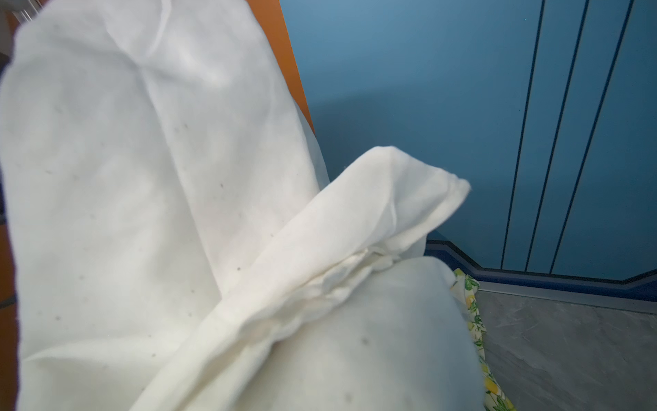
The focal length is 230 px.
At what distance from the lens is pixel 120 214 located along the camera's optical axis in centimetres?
7.7

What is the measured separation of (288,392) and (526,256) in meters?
0.534

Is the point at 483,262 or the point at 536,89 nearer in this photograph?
the point at 536,89

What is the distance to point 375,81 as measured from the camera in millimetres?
365

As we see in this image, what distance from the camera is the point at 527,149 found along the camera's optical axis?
34.9 centimetres

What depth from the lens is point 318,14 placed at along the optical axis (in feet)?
1.116

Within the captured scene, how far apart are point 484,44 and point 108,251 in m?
0.412

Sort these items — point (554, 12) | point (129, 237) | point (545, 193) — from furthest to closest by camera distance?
point (545, 193)
point (554, 12)
point (129, 237)

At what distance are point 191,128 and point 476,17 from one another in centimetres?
36.5

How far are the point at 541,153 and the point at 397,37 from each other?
26.1 cm

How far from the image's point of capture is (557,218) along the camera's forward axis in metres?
0.388

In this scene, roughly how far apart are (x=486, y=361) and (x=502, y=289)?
14.2 cm

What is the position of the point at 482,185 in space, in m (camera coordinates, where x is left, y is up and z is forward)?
(-0.258, 0.032, 0.399)

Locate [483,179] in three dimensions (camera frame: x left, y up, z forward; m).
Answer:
(-0.256, 0.041, 0.393)

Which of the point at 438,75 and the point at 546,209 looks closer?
the point at 438,75

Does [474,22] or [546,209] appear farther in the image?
[546,209]

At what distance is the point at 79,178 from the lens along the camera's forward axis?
2.91 inches

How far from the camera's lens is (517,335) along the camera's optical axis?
39.5 cm

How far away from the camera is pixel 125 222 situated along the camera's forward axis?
0.078 m

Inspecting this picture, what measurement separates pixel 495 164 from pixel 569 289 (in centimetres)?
27.5

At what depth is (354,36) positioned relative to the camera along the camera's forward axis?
0.340 meters

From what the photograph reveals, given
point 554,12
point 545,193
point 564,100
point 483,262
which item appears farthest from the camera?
point 483,262

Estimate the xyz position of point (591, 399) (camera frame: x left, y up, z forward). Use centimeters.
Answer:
(-34.1, -23.5, 32.2)
